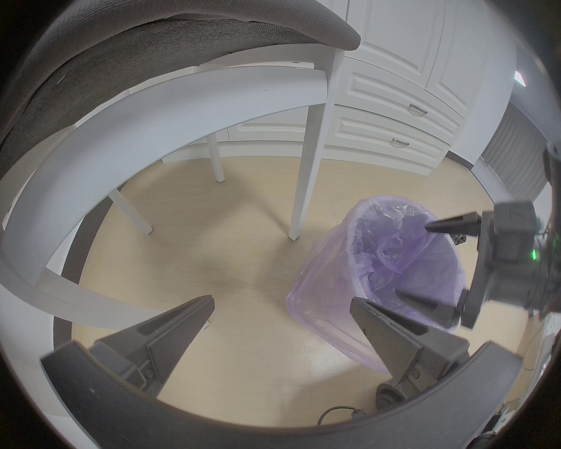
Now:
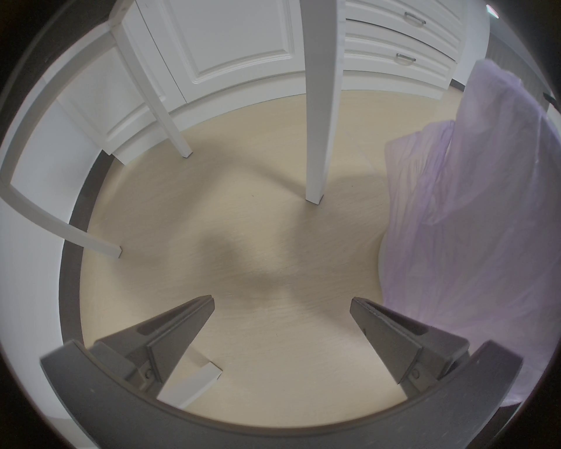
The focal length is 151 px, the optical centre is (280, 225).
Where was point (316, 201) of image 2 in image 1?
[294, 239]
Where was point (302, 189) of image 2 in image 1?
[287, 229]
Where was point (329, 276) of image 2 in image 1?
[288, 281]
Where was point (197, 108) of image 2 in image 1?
[235, 146]
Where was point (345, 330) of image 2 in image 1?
[290, 314]
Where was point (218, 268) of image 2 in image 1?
[227, 261]
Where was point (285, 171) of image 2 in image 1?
[281, 216]
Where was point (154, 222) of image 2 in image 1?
[187, 220]
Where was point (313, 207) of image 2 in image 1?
[291, 242]
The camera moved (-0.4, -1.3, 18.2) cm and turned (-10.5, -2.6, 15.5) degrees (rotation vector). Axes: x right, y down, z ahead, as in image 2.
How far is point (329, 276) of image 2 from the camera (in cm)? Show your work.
Same point in image 1: (288, 281)
Lens distortion: small
Without the rotation = (288, 281) rotated by (10.5, 2.6, -15.5) degrees = (305, 247)
Shift in y = 247 − 276 = -29 px
Pixels from centre = 247 − 225 = 22 px
Depth = (focal length × move down − pixels from centre × move ahead) / shift = (151 × (-1.3) − 22 × 18.2) / (-29) = (-196.3 − 400.4) / (-29) = -596.7 / (-29) = 20.6 cm
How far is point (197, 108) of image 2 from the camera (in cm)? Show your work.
Same point in image 1: (235, 146)
Lens distortion: too large to triangulate
Estimated depth ≈ 38.3 cm
